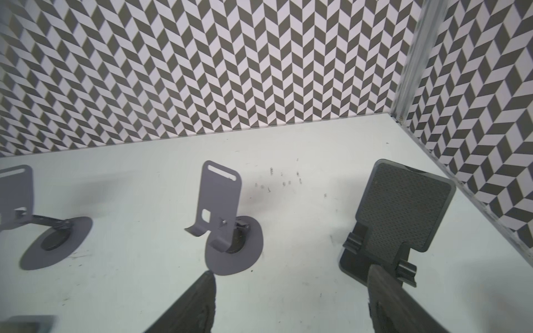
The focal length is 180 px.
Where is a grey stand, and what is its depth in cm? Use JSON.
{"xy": [241, 257], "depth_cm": 25.0}
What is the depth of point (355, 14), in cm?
37.9
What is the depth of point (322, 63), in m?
0.432
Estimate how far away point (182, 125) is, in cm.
48.9
